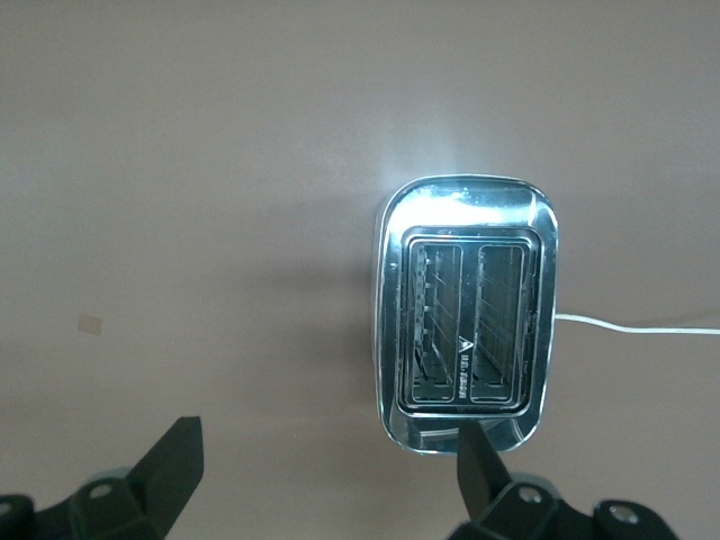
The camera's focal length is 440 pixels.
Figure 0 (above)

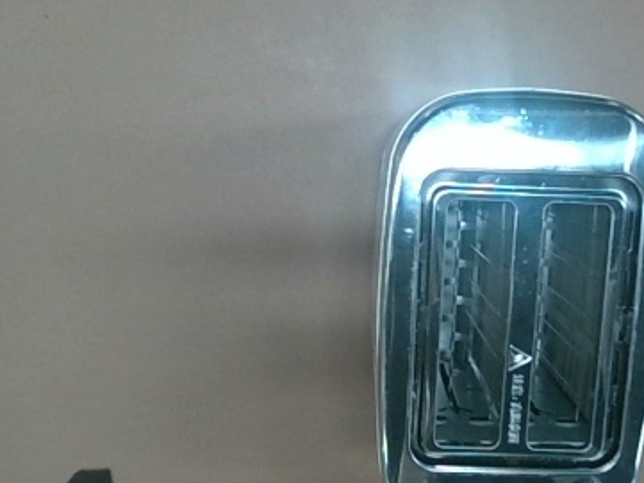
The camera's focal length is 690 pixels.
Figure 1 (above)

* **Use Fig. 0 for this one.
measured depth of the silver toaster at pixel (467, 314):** 38.1 cm
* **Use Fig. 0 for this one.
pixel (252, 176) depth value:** 54.0 cm
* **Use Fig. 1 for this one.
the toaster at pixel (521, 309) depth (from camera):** 37.5 cm
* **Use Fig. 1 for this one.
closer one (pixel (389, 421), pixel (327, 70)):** pixel (389, 421)
